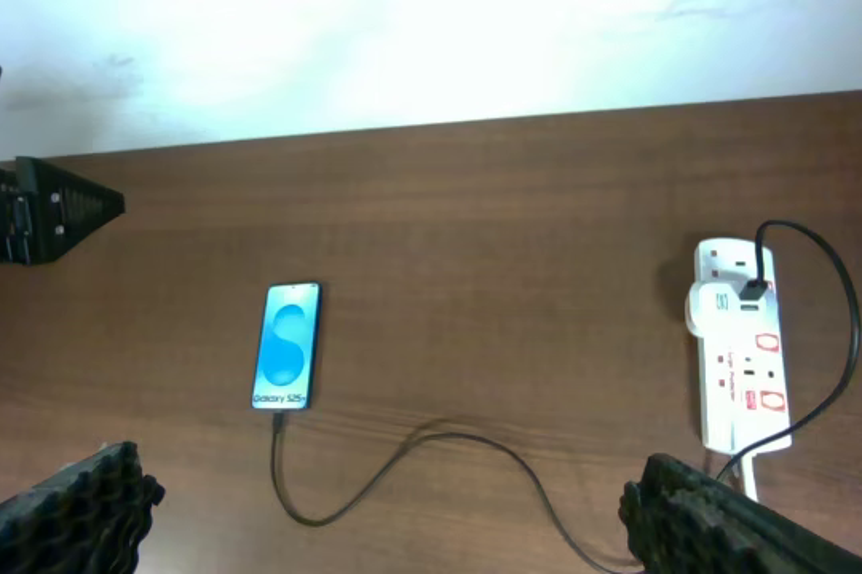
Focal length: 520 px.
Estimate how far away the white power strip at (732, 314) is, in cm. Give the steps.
Actual size ≈ 20.2 cm
Opposite edges: (725, 237), (746, 445)
Size in pixels = √((746 − 725)² + (445 − 237)²) = 209 px
Distance from the camera = focal length × actual size ÷ size in pixels = 520 × 20.2 ÷ 209 = 50.3 cm
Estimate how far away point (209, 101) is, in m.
0.723
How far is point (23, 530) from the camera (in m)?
0.065
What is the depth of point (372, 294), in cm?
63.6
